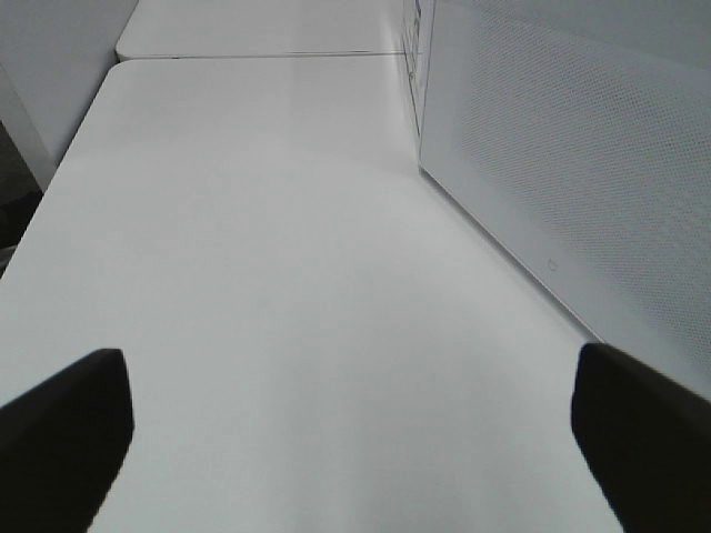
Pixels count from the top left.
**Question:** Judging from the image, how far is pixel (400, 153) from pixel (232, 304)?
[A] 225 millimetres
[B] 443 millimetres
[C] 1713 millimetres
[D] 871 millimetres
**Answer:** A

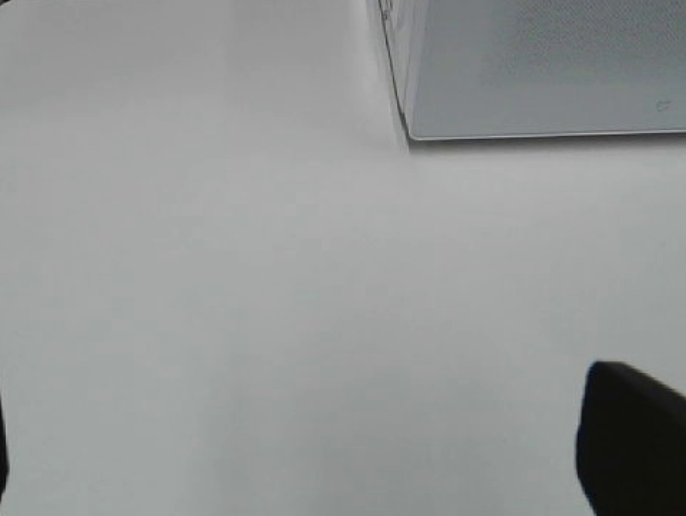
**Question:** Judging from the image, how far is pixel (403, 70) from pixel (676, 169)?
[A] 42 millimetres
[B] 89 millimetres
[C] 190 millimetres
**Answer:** C

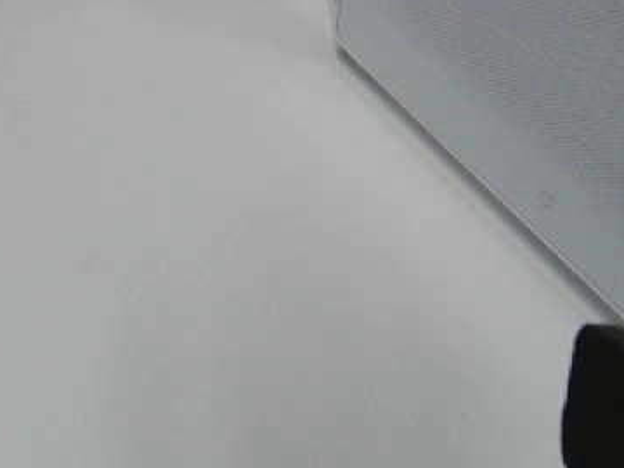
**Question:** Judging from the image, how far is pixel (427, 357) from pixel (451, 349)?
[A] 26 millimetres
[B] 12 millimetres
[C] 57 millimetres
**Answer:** B

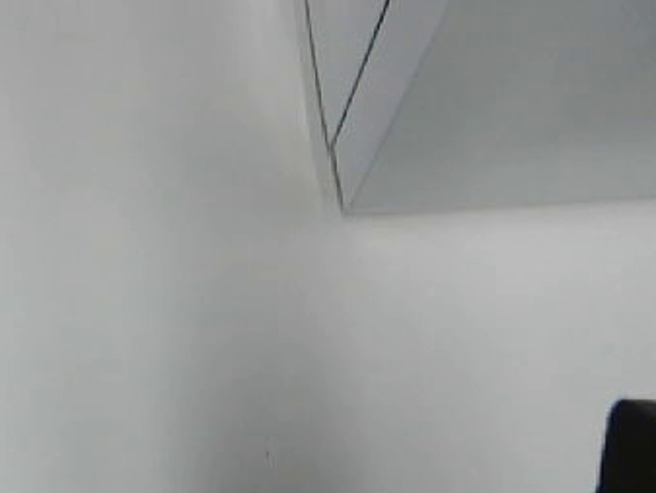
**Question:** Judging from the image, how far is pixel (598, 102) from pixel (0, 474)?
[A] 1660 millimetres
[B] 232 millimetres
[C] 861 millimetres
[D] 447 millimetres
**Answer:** B

